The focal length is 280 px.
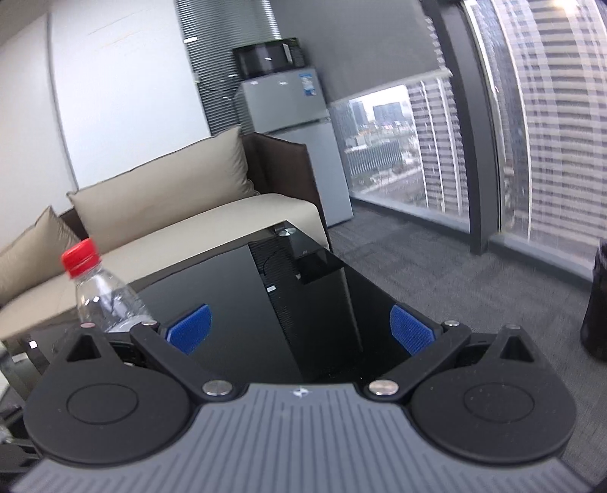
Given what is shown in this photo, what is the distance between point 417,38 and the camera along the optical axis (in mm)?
842

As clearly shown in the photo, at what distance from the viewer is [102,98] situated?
4.217 ft

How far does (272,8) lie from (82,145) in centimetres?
187.0

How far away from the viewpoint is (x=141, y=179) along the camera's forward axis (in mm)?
1251

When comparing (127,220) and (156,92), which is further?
(156,92)

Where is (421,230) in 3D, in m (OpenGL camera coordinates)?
(0.685, 0.062, -1.518)

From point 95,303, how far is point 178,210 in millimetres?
1285

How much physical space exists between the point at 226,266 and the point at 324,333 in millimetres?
319

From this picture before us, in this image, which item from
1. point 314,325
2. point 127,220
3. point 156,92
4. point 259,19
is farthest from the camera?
point 259,19

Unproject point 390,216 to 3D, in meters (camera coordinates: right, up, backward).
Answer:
(0.588, 0.161, -1.814)

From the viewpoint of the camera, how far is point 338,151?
1842 mm

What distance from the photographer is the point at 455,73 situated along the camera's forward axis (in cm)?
80.6

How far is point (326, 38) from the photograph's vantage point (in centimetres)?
139.9

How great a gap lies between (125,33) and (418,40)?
176.8cm

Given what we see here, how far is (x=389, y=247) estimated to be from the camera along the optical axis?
1.446 meters

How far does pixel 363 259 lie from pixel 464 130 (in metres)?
0.807

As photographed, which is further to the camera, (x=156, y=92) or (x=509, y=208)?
(x=156, y=92)

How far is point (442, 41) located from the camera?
76.6 centimetres

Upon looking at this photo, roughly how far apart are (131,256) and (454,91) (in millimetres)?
1410

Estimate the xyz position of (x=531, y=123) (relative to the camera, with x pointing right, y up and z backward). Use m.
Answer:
(0.862, 0.443, -0.725)

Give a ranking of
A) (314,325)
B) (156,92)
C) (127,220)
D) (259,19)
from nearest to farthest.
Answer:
(314,325) → (127,220) → (156,92) → (259,19)

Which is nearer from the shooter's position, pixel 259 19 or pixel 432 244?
pixel 432 244

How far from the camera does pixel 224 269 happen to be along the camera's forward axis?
1.788 ft
